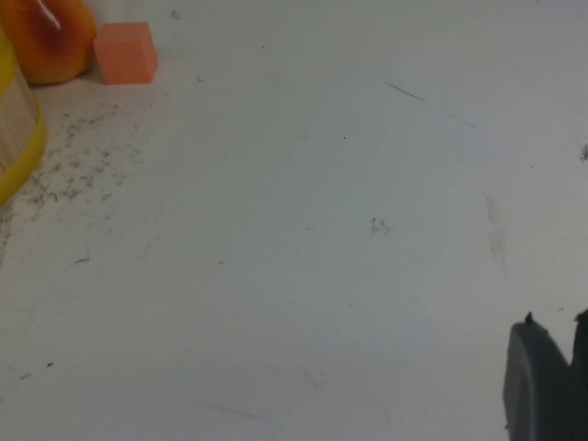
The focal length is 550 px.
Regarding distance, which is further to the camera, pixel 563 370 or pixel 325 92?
pixel 325 92

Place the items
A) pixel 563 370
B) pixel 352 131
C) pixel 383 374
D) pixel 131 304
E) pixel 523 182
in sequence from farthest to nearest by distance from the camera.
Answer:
pixel 352 131 > pixel 523 182 > pixel 131 304 > pixel 383 374 > pixel 563 370

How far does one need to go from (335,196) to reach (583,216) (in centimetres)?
14.3

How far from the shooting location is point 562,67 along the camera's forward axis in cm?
43.3

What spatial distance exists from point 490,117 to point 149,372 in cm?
28.2

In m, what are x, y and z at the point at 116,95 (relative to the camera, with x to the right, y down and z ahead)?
(-0.136, -0.096, 0.442)

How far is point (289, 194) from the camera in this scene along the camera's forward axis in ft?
1.117

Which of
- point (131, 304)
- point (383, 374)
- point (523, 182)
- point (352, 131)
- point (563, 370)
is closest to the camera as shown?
point (563, 370)

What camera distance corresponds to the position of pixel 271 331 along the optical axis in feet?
0.872

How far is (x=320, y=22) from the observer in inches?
20.62

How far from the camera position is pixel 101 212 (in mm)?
340

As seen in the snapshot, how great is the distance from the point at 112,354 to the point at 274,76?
268mm

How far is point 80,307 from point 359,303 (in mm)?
139

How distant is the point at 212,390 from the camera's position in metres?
0.245

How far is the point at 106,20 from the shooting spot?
1.606 feet

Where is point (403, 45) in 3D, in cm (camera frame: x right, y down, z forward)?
(9.6, -15.3, 48.0)

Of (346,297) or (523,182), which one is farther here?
(523,182)

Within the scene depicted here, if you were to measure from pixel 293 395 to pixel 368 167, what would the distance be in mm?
166

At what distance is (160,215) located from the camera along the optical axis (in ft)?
1.097

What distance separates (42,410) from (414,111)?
0.297 metres

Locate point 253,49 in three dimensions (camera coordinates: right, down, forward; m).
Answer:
(-0.035, -0.148, 0.488)

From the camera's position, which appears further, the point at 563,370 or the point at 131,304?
the point at 131,304

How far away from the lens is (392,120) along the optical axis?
39.3 centimetres
